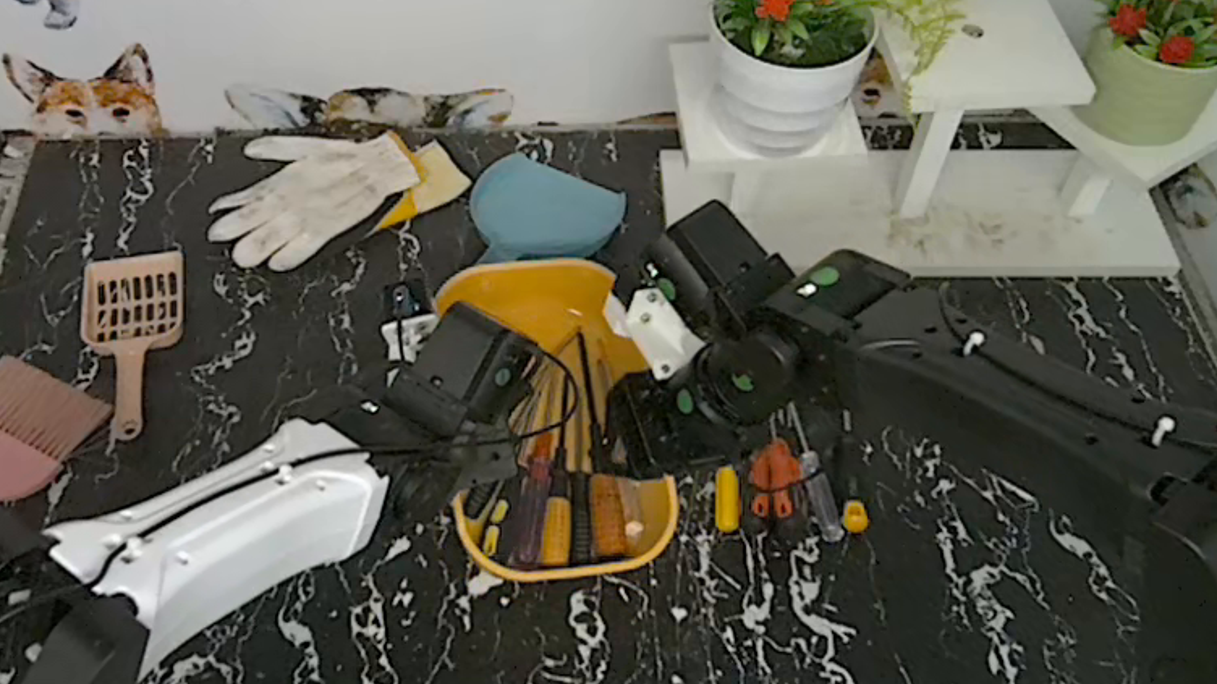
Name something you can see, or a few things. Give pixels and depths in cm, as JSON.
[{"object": "brown plastic slotted scoop", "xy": [130, 306], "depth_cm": 110.5}, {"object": "green pot red flowers", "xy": [1166, 42], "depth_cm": 93.5}, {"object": "white pot red flowers", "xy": [769, 105], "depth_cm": 94.6}, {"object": "white work glove", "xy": [279, 219], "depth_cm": 113.9}, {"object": "yellow cloth under glove", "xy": [436, 177], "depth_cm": 119.3}]
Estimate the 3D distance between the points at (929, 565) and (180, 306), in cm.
67.1
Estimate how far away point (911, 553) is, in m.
0.95
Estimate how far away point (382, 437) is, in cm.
64.4
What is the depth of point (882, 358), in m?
0.61
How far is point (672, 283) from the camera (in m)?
0.74
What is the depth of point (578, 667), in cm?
88.9
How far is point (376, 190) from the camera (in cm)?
117.6
